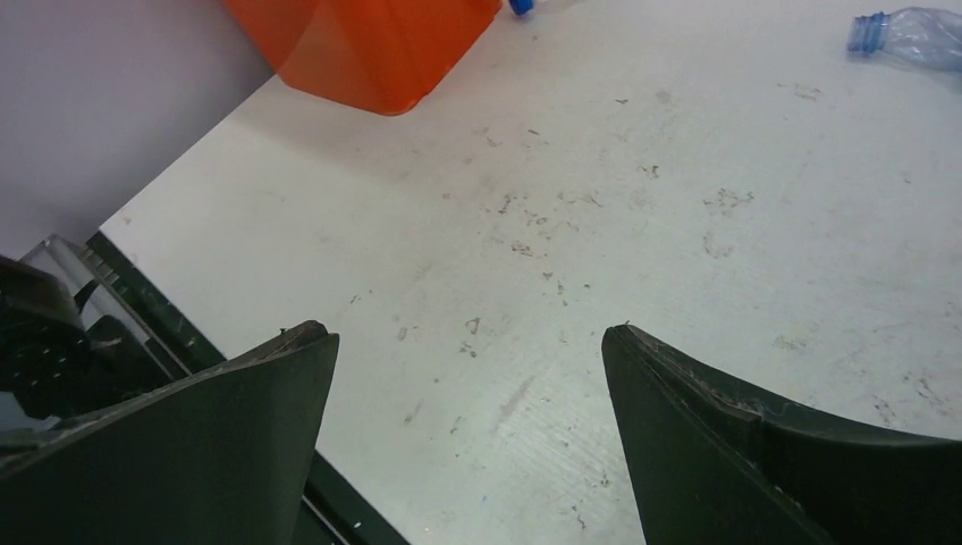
Identify whether the orange bin @ (365,53) is left or right of the gripper in the image.
Answer:
For the orange bin @ (365,53), it's left.
Need depth of the orange bin @ (365,53) from the camera.
Answer:
It's roughly 48.6 centimeters from the lens.
